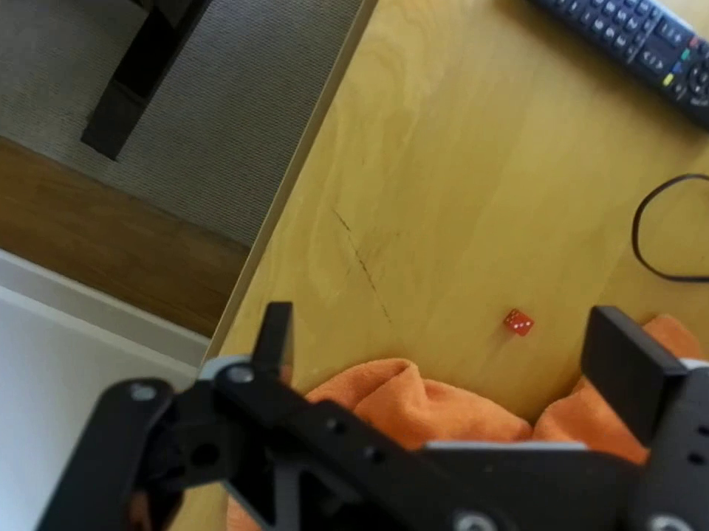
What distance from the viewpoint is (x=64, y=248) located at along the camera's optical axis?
1.14 metres

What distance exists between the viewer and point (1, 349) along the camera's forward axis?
77.8 cm

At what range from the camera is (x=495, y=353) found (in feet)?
1.48

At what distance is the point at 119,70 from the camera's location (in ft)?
3.24

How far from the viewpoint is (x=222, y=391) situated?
109mm

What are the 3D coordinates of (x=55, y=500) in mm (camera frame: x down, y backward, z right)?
(35, -79, -45)

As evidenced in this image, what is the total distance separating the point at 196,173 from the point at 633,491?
115.4cm

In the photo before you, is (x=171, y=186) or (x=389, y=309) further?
(x=171, y=186)

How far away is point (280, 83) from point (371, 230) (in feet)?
2.65

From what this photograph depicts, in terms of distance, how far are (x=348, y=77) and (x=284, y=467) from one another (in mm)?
363

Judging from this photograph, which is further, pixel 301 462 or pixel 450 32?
pixel 450 32

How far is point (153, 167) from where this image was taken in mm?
1134

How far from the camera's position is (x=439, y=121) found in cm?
41.9

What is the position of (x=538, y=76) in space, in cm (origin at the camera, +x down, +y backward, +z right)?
(-14.6, -42.4, 14.2)

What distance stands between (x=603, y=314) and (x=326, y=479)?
0.10 m

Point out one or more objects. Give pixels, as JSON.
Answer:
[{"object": "looping cable", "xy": [694, 278]}]

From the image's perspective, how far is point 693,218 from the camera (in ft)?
1.49

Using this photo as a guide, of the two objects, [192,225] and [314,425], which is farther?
[192,225]
